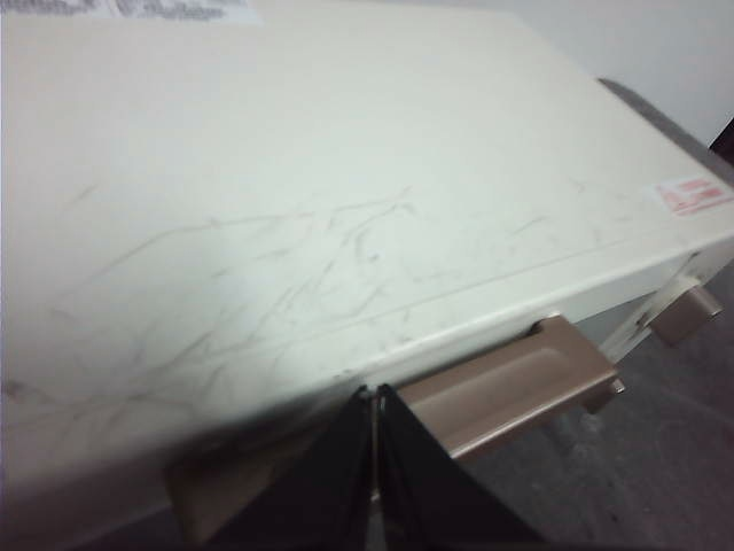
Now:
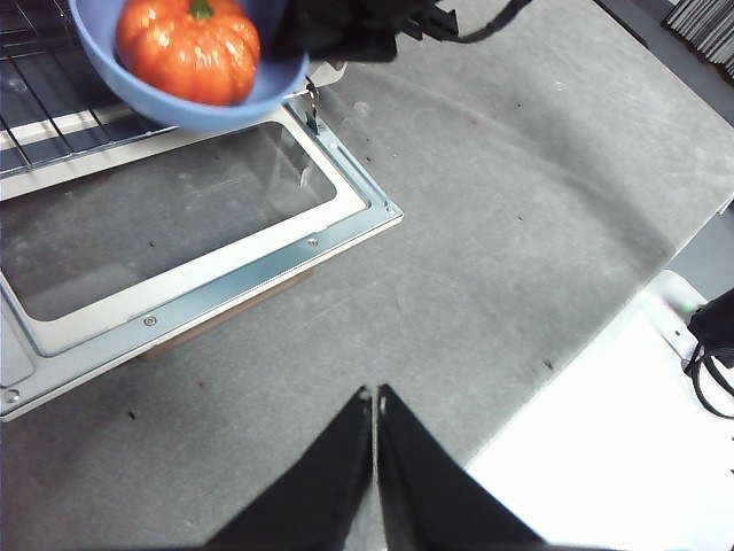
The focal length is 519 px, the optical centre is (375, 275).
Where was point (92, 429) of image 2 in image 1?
out of view
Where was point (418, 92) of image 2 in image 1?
[657, 393]
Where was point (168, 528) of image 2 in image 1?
out of view
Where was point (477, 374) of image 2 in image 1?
out of view
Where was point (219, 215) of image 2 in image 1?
out of view
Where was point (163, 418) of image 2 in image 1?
out of view
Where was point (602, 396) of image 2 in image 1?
out of view
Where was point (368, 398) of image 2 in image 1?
on the gripper
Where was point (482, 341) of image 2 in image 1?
out of view
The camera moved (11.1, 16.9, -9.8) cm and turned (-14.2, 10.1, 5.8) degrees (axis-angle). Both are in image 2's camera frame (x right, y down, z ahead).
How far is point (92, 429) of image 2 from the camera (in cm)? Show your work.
Same point in image 1: out of view, so can't triangulate
Depth ≈ 30.4 cm
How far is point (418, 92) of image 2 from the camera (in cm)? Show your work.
Same point in image 1: (657, 393)
Lens distortion: small
Without the rotation = (657, 393) rotated by (14.2, -10.1, -5.8) degrees = (547, 237)
Shift in y = 237 − 92 = 145 px
Pixels from centre = 237 − 275 = -38 px
Depth = (focal length × move down − pixels from centre × move ahead) ÷ shift = (519 × 16.9 − (-38) × (-9.8)) ÷ 145 = (8771.1 − 372.4) ÷ 145 = 8398.7 ÷ 145 = 57.9 cm
